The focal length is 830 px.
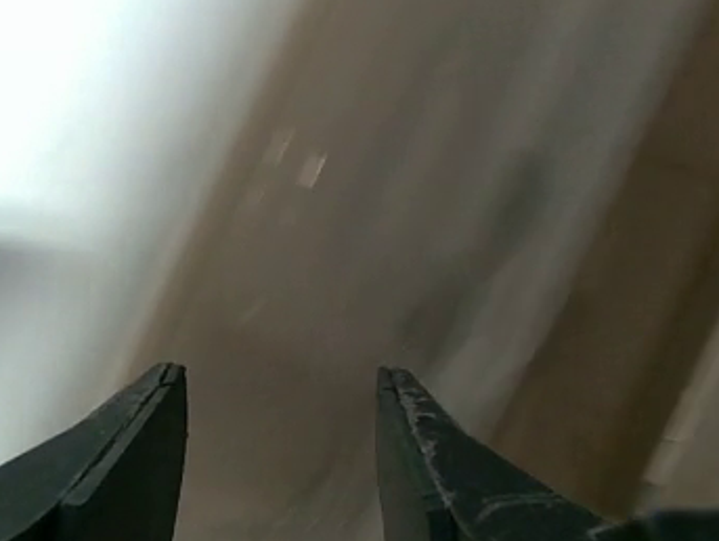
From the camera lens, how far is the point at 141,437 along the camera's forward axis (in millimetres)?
105

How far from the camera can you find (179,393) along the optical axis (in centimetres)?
13.2

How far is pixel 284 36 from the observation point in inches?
9.10

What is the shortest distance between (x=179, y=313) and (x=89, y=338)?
0.102 ft

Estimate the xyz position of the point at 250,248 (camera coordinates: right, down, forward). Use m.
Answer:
(-0.034, -0.007, 0.253)

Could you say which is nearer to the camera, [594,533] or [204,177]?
[594,533]

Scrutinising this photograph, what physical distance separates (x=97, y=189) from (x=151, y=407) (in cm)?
9.6

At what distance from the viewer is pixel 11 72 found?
0.541 ft

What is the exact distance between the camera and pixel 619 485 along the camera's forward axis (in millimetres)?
325

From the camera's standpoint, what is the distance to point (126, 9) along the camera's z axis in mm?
183

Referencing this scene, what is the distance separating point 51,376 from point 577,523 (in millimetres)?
162

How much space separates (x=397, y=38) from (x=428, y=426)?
0.626 ft

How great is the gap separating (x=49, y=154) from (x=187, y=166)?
0.046 metres

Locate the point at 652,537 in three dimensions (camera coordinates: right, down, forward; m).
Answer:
(0.012, 0.011, 0.035)

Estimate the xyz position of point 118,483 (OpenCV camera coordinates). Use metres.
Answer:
(-0.028, 0.024, 0.092)

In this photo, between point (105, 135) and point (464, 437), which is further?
point (105, 135)

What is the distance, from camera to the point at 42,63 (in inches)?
6.71

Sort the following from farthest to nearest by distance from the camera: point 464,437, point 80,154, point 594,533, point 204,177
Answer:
point 204,177 > point 80,154 > point 464,437 > point 594,533

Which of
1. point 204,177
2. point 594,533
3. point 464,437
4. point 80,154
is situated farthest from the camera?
point 204,177

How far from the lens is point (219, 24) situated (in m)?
0.208

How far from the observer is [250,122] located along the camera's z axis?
234 millimetres

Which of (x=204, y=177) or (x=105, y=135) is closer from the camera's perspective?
(x=105, y=135)

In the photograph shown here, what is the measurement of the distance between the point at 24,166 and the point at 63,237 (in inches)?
0.89
